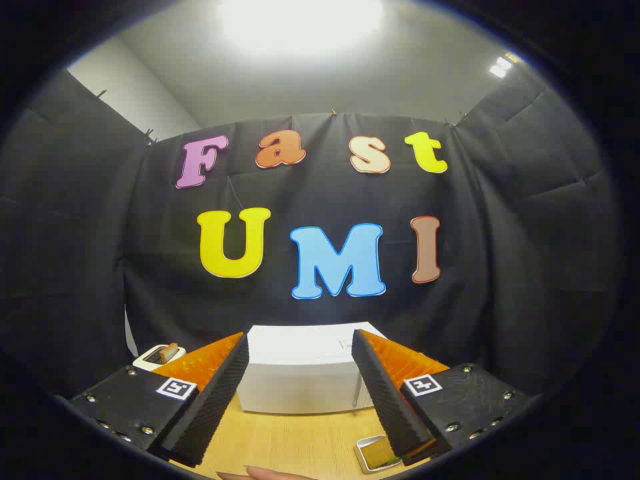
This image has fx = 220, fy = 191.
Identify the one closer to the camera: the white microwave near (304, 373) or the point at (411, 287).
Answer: the white microwave near (304, 373)
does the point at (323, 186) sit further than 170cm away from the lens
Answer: no
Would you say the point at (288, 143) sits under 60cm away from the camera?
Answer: no
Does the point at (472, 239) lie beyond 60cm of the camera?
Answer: yes
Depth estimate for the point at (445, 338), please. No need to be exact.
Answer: 77cm
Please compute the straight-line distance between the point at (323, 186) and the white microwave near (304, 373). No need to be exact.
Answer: 75cm
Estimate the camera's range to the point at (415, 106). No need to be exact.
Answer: 191cm
